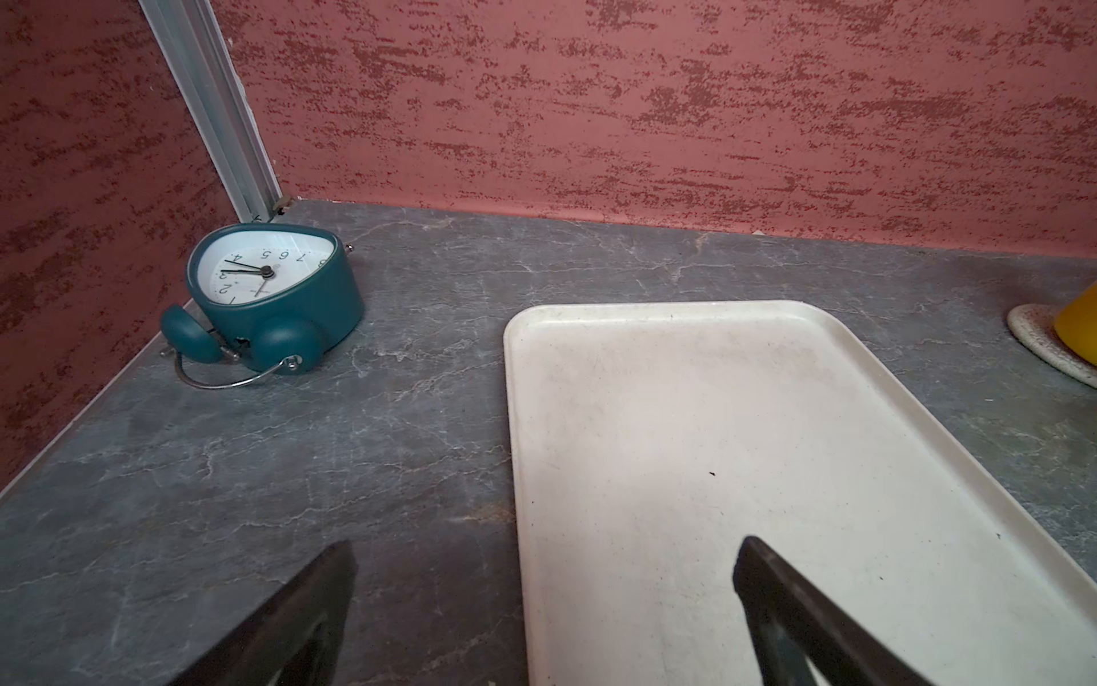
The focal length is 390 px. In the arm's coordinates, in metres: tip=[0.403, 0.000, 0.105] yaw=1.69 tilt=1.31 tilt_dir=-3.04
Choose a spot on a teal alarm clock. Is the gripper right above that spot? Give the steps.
Teal alarm clock: pixel (261, 279)
Going straight down, the gripper lands at: (525, 655)
Error right in the image ≈ -0.164 m
Error up in the image ≈ 0.160 m
Image right, in the arm's axes = (cos(yaw), sin(yaw)) = (cos(1.69), sin(1.69)) = (-0.119, 0.993)
Image up, in the arm's axes = (-sin(yaw), cos(yaw)) = (-0.993, -0.119)
Move = error right * image right + error up * image up = -0.164 * (-0.119, 0.993) + 0.160 * (-0.993, -0.119) = (-0.139, -0.182) m
Target = tip + move = (0.403, 0.000) + (-0.139, -0.182) = (0.264, -0.182) m
Length of the move = sqrt((-0.139)^2 + (-0.182)^2) = 0.229 m
Lined up (within 0.02 m)? 0.229 >= 0.02, so no
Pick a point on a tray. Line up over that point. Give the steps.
Tray: pixel (653, 312)
Going straight down, the gripper lands at: (525, 655)
Error right in the image ≈ 0.095 m
Error up in the image ≈ 0.204 m
Image right, in the arm's axes = (cos(yaw), sin(yaw)) = (cos(1.69), sin(1.69)) = (-0.119, 0.993)
Image up, in the arm's axes = (-sin(yaw), cos(yaw)) = (-0.993, -0.119)
Move = error right * image right + error up * image up = 0.095 * (-0.119, 0.993) + 0.204 * (-0.993, -0.119) = (-0.214, 0.070) m
Target = tip + move = (0.403, 0.000) + (-0.214, 0.070) = (0.189, 0.070) m
Length of the move = sqrt((-0.214)^2 + 0.070^2) = 0.225 m
Already lined up (within 0.02 m)? 0.225 >= 0.02, so no
